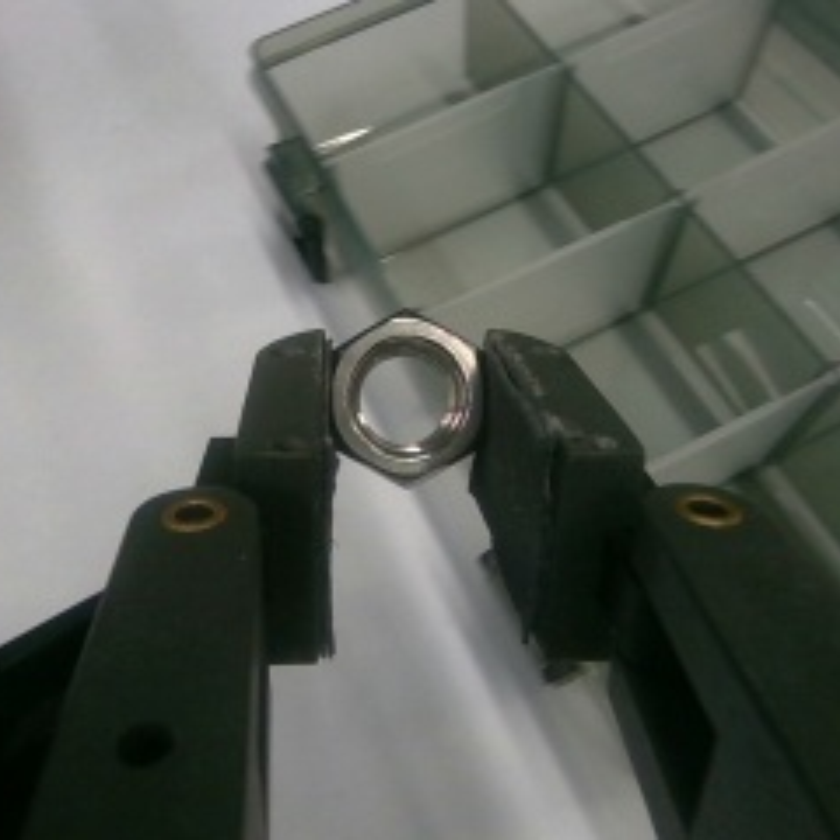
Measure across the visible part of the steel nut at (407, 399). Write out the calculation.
Physical size: about 2.1 cm
Opposite edges: (407, 313), (407, 484)
Size in pixels = 484 - 313 = 171 px
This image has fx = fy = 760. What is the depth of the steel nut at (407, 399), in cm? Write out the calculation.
Distance = focal length * physical size / size in pixels = 760 * 2.1 / 171 = 9.3 cm
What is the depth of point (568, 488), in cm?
7.2
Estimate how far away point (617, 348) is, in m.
0.191
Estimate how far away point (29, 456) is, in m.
0.201
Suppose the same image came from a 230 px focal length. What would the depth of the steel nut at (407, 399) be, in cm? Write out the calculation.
Distance = focal length * physical size / size in pixels = 230 * 2.1 / 171 = 2.8 cm
